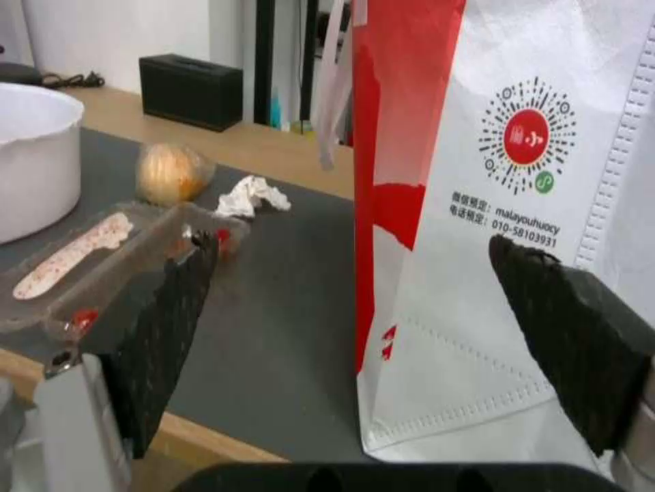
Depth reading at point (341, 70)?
26.2 cm
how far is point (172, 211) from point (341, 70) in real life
27.0 cm
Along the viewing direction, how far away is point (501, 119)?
17.8 cm
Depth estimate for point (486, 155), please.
18.4 cm
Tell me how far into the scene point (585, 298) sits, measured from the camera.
8.6 cm
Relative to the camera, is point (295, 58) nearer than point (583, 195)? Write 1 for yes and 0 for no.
0
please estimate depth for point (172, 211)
41.9 cm
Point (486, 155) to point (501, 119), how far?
1.6 cm
